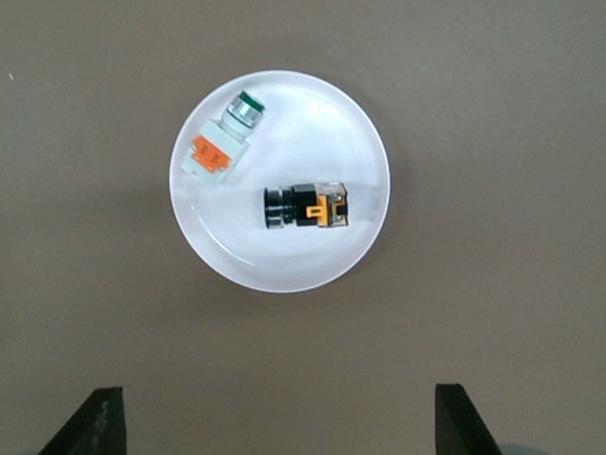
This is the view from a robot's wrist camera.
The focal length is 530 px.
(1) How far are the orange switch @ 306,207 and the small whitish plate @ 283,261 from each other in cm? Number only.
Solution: 6.7
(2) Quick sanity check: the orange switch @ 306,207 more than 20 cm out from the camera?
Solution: Yes.
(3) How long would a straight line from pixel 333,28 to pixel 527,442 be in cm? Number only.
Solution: 39.8
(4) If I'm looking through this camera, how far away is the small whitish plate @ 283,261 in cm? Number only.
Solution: 46.4
